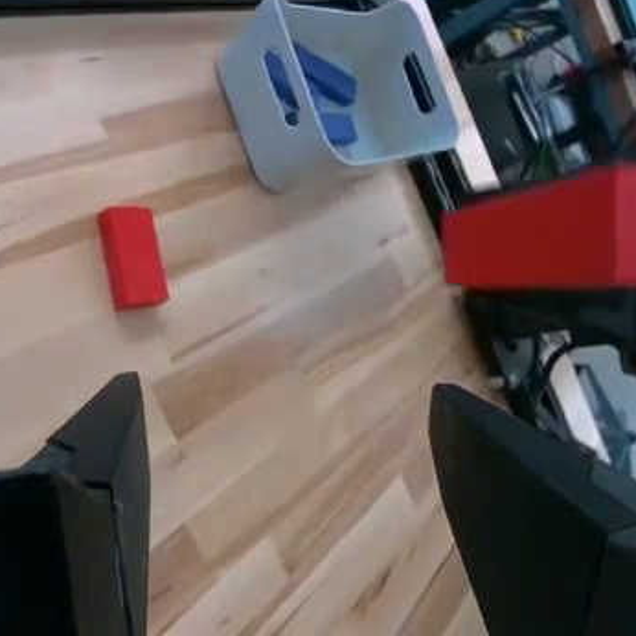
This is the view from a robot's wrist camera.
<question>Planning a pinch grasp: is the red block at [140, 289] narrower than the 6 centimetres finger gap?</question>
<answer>yes</answer>
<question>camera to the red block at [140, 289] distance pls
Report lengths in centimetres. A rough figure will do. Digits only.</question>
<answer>35</answer>
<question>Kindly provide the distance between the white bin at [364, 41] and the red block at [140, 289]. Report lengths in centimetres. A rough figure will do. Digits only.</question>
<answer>33</answer>
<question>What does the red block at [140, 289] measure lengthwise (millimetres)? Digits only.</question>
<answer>61</answer>
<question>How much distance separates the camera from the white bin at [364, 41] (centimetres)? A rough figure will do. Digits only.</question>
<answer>53</answer>
